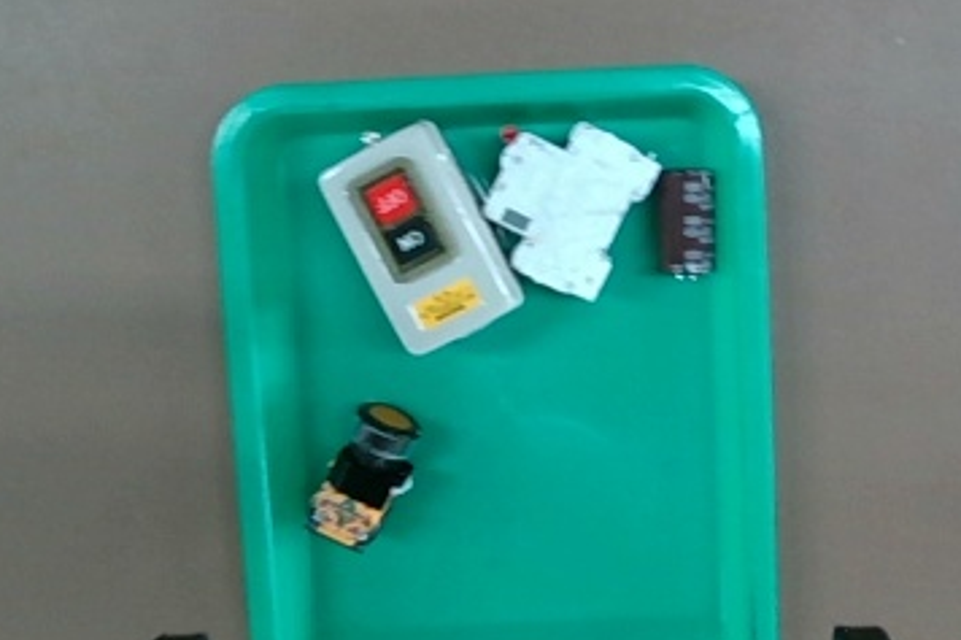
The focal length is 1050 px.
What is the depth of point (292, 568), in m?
0.53
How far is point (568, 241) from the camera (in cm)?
49.4
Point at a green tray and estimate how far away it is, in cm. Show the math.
Position in the image: (570, 579)
Endpoints: (233, 418), (770, 394)
Span in pixels = sqrt((770 - 233)**2 + (418 - 394)**2) = 538 px
Real span ~ 26.3 cm
Distance from the camera = focal length * real span / span in pixels = 1050 * 26.3 / 538 = 51.3 cm
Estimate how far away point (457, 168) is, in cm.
49.0
